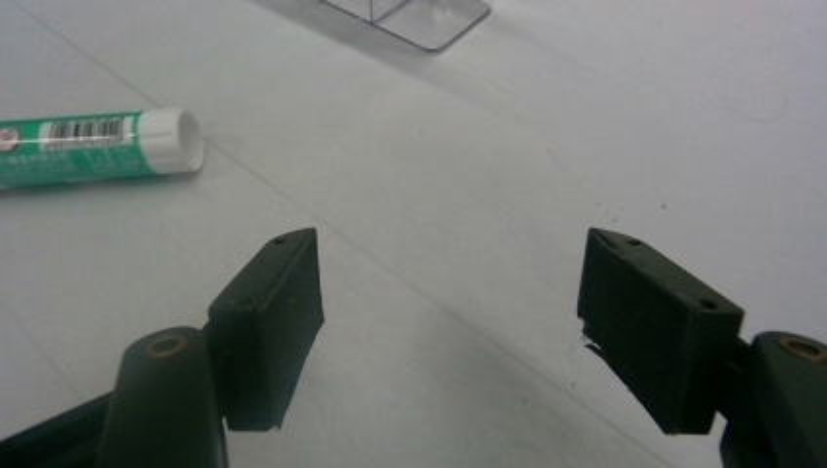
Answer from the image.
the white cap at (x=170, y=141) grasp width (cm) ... 2.3
